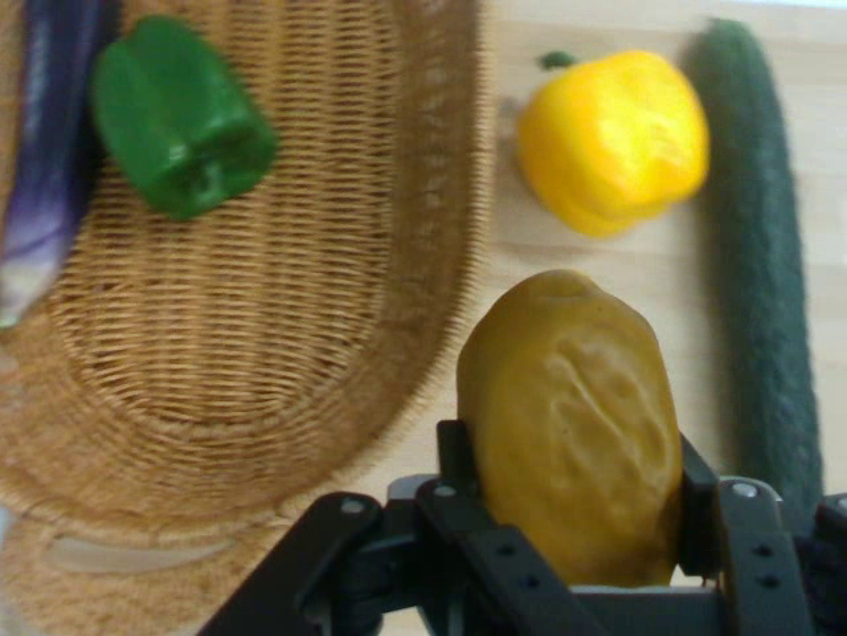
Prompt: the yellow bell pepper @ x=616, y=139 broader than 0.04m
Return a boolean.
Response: true

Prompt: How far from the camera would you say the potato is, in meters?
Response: 0.149m

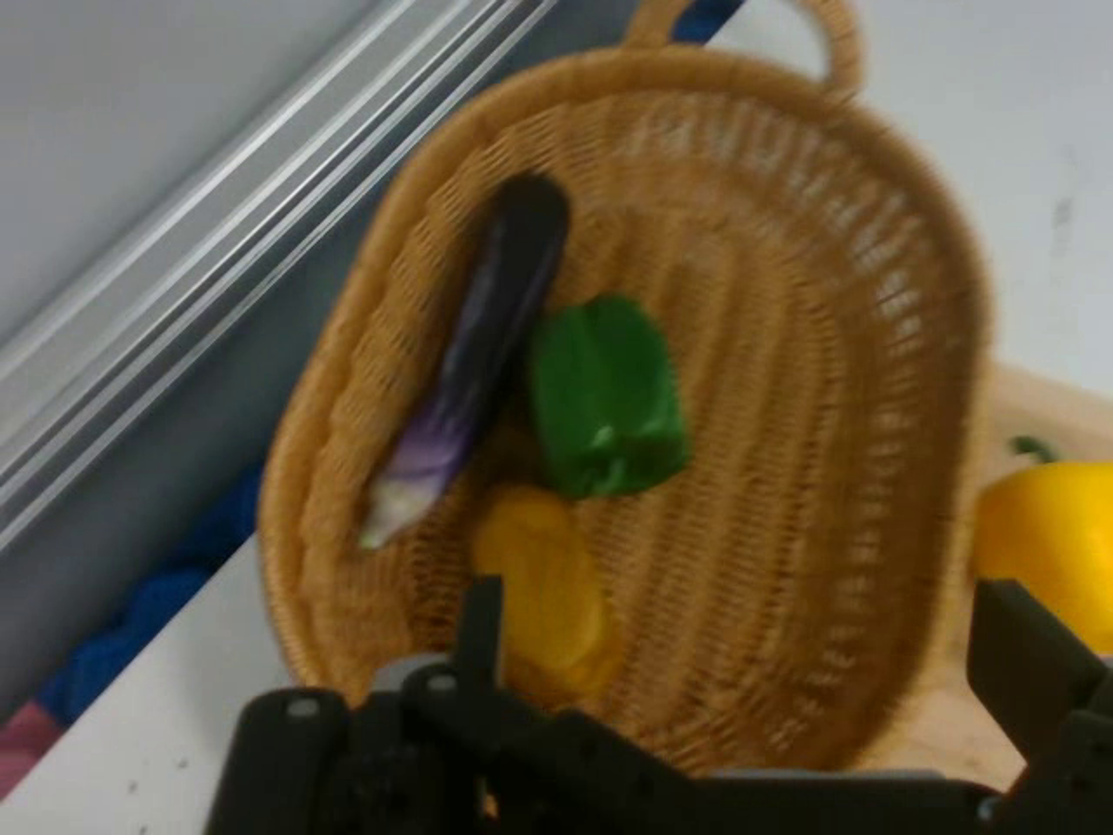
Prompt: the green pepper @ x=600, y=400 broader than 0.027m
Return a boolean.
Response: true

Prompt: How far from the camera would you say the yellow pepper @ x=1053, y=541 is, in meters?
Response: 0.406m

